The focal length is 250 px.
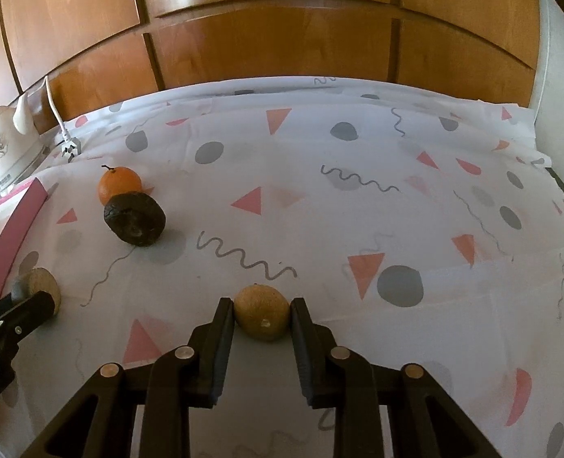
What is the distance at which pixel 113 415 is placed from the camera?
41mm

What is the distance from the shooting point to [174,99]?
337 mm

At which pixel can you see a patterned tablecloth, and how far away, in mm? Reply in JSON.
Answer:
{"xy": [308, 182], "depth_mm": 197}

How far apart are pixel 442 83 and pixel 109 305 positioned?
1.754ft

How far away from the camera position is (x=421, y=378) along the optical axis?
61 mm

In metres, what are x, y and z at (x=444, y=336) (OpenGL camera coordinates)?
(0.092, -0.058, -0.109)

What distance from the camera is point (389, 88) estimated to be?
1.061 feet

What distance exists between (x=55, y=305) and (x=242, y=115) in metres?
0.240

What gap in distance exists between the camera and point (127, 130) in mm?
297

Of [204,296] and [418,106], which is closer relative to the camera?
[204,296]

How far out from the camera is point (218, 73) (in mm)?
335

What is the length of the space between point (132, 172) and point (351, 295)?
0.193 metres

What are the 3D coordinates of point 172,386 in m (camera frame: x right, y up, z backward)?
(-0.031, -0.046, -0.057)

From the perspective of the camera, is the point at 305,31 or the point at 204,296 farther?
the point at 305,31

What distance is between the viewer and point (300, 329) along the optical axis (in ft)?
0.302

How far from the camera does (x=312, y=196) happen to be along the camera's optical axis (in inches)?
7.33

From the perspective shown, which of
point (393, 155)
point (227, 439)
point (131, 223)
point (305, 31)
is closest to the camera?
point (227, 439)

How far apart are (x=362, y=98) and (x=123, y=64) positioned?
393mm
